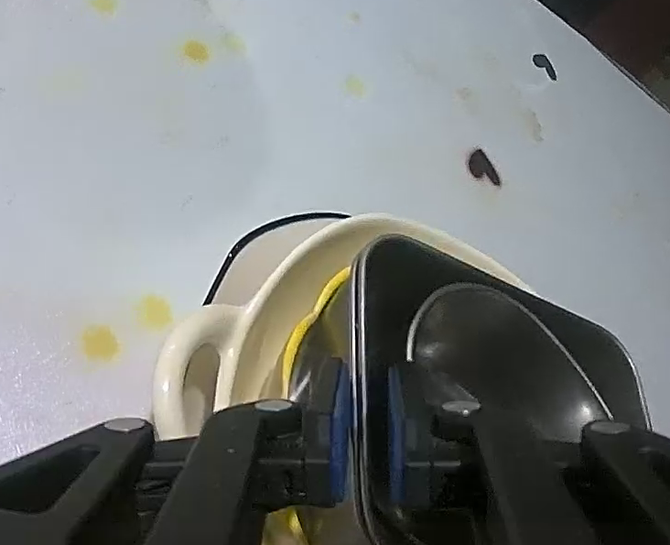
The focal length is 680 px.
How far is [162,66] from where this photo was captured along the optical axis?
0.960 feet

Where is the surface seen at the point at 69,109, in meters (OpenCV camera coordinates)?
(-0.109, -0.064, 0.258)

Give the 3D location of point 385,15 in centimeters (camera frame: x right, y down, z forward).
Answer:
(3.1, -16.3, 41.1)

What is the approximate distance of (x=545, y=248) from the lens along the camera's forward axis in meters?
0.401

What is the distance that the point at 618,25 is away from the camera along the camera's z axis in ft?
5.842

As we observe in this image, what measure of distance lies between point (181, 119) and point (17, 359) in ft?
0.424

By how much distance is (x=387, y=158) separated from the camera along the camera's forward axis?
1.155 ft

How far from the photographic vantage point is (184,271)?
0.849 ft

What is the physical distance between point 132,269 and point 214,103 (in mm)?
95

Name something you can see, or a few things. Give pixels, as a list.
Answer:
- cream bowl (285,291)

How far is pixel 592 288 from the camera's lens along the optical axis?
0.414 meters

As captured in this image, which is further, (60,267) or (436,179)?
(436,179)

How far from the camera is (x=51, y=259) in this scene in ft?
0.758

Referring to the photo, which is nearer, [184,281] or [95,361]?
[95,361]

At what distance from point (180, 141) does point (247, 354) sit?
12.2cm

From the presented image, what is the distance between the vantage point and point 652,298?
457mm

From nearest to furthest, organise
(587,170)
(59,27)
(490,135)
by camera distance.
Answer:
1. (59,27)
2. (490,135)
3. (587,170)

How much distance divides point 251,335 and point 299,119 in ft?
0.518
